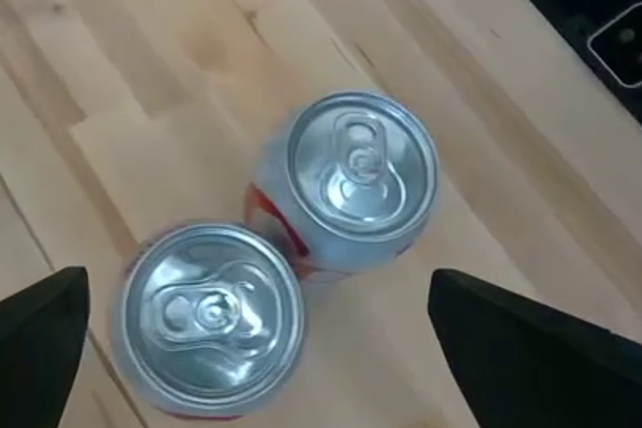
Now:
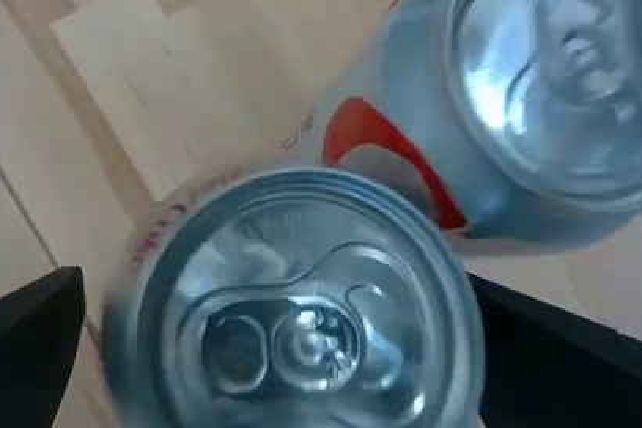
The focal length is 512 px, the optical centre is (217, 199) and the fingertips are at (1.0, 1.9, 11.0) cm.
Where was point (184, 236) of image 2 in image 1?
[150, 259]
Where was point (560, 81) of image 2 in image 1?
[351, 173]
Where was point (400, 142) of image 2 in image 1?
[272, 208]
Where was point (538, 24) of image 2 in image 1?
[337, 143]
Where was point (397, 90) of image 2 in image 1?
[268, 181]
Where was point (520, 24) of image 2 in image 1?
[328, 143]
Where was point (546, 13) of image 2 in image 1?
[340, 137]
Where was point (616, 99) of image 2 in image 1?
[383, 180]
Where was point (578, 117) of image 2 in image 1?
[363, 191]
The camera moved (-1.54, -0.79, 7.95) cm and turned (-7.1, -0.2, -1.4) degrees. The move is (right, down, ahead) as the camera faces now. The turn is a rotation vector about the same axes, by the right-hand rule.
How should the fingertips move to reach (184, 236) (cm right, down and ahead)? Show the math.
Match in image 1: (150, 259)
Lens distortion: small
Without the rotation = (150, 259) rotated by (7.1, 0.2, 1.4) degrees = (152, 194)
Shift in y = 194 − 236 = -42 px
Pixels from centre = 194 − 199 = -5 px
Depth = (focal length × move down − pixels from centre × move ahead) / shift = (512 × (-0.79) − (-5) × 7.95) / (-42) = (-404.48 − (-39.75)) / (-42) = -364.73 / (-42) = 8.7 cm
Right of the camera = (x − centre x) × depth / focal length = (184 − 217) × 8.7 / 512 = -0.6 cm
Down from the camera = (y − centre y) × depth / focal length = (236 − 199) × 8.7 / 512 = 0.6 cm
From the fingertips = (right, down, depth) − fingertips = (-0.6, 0.6, 8.7) − (1.0, 1.9, 11.0) = (-1.6, -1.3, -2.3) cm
Between the fingers? no
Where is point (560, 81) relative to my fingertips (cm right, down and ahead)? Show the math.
Match in image 1: (351, 173)
Lens distortion: small
Without the rotation = (351, 173) rotated by (7.1, 0.2, 1.4) degrees = (356, 112)
Shift in x = 356 − 560 = -204 px
Pixels from centre = 356 − 217 = 139 px
Depth = (focal length × move right − pixels from centre × move ahead) / shift = (512 × (-1.54) − 139 × 7.95) / (-204) = (-788.48 − 1105.05) / (-204) = -1893.53 / (-204) = 9.3 cm
Right of the camera = (x − centre x) × depth / focal length = (560 − 217) × 9.3 / 512 = 6.2 cm
Down from the camera = (y − centre y) × depth / focal length = (81 − 199) × 9.3 / 512 = -2.1 cm
From the fingertips = (right, down, depth) − fingertips = (6.2, -2.1, 9.3) − (1.0, 1.9, 11.0) = (5.2, -4.0, -1.7) cm
Between the fingers? no
